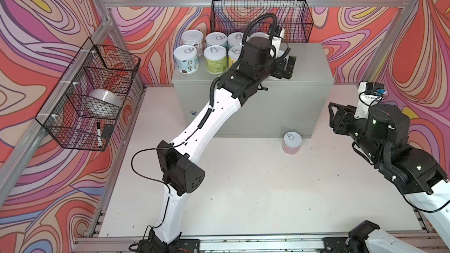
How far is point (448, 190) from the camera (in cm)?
42.5
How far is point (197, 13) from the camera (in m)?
0.980
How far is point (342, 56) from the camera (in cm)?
115.6
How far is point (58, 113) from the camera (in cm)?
66.2
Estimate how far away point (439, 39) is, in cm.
80.2
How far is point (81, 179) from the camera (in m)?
0.815
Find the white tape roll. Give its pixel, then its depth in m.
(101, 102), 0.708 m
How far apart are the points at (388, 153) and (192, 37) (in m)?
0.672
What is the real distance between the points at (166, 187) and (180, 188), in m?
0.056
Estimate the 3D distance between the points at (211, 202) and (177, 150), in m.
0.440
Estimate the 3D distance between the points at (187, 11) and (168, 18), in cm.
8.7
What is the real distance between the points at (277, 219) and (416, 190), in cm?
50.4
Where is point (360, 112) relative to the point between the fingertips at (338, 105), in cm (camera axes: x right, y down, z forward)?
1.5, 1.9, -9.4
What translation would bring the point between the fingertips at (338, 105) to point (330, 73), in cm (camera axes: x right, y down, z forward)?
1.9, -10.7, 11.6
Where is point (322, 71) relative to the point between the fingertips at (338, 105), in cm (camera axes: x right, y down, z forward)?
-0.4, -11.4, 12.0
